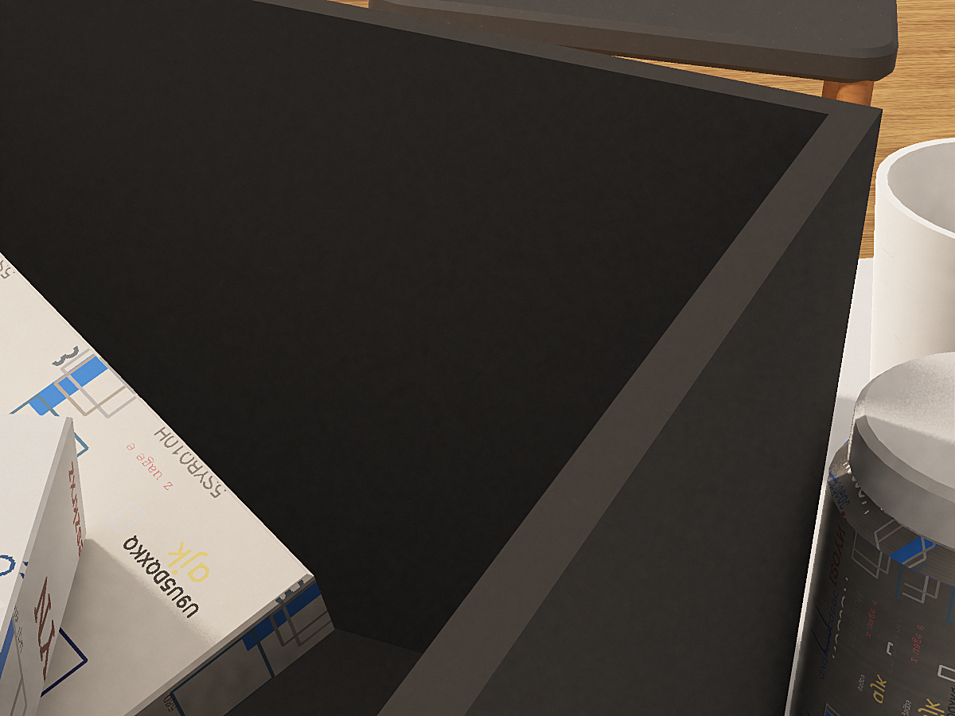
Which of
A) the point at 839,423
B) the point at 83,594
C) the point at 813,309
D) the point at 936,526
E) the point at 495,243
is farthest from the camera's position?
the point at 839,423

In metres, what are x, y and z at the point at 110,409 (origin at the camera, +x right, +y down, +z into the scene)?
(-0.068, 0.009, 0.410)

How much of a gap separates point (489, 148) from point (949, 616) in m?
0.147

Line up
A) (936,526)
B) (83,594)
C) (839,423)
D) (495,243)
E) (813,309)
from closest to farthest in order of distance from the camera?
(83,594) < (813,309) < (936,526) < (495,243) < (839,423)

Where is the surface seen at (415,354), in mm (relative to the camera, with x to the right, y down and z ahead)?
(-15, -1, 540)

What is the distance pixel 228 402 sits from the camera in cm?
56.7

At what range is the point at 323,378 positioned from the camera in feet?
1.815

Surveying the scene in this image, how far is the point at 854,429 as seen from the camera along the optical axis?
1.684ft

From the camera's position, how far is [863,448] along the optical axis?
505mm

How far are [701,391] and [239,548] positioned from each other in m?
0.086

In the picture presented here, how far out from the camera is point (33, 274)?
1.882 feet

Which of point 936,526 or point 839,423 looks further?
point 839,423

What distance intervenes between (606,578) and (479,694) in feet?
0.185

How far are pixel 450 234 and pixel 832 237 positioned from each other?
0.103m

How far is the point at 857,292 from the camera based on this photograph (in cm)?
80.1

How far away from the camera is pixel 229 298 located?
0.554 m

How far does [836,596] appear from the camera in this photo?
516mm

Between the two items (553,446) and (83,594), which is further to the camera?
(553,446)

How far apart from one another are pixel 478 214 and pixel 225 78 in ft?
0.228

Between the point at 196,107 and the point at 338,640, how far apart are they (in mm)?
145

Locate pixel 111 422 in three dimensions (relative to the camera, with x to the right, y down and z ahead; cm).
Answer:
(-6.7, 1.2, 40.8)

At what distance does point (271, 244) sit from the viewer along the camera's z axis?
54.3 centimetres

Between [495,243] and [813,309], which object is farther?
[495,243]
